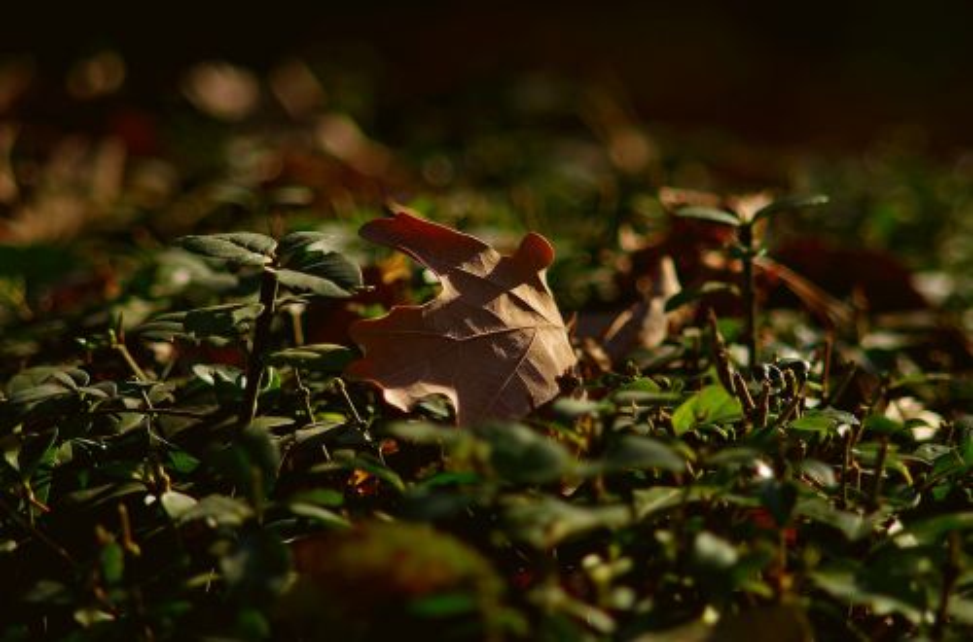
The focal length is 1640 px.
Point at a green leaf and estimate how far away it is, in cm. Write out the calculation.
Location: (559, 520)
Edges: (504, 520), (631, 516)
Apparent size = sqrt((631 - 504)^2 + (520 - 516)^2) = 127 px
Physical size ≈ 3.2 cm
Distance = focal length * physical size / apparent size = 1640 * 3.2 / 127 = 41.3 cm
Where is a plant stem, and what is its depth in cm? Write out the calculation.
Location: (259, 349)
Edges: (246, 427), (271, 273)
Apparent size = sqrt((271 - 246)^2 + (427 - 273)^2) = 156 px
Physical size ≈ 4.7 cm
Distance = focal length * physical size / apparent size = 1640 * 4.7 / 156 = 49.4 cm
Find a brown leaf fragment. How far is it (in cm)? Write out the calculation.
Location: (468, 325)
Edges: (360, 232), (561, 374)
Apparent size = sqrt((561 - 360)^2 + (374 - 232)^2) = 246 px
Physical size ≈ 7.9 cm
Distance = focal length * physical size / apparent size = 1640 * 7.9 / 246 = 52.7 cm
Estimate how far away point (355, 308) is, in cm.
59.9
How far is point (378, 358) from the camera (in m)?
0.51
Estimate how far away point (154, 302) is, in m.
0.64
